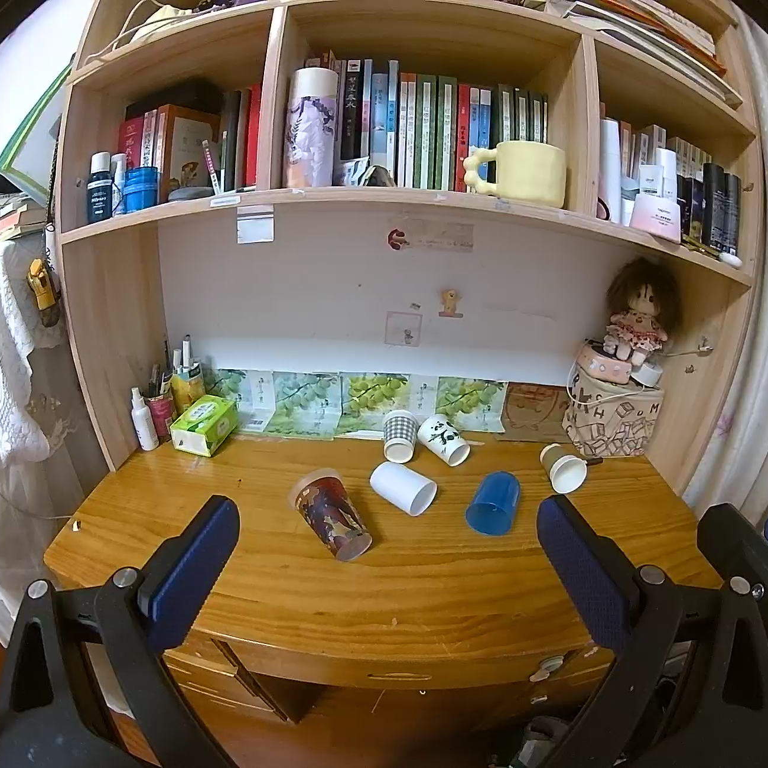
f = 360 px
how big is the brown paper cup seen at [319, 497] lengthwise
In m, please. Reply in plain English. The estimate for the length of the brown paper cup seen at [319, 497] is 0.130 m.
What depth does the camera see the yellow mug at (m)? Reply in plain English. Looking through the camera, the yellow mug is about 0.343 m away.
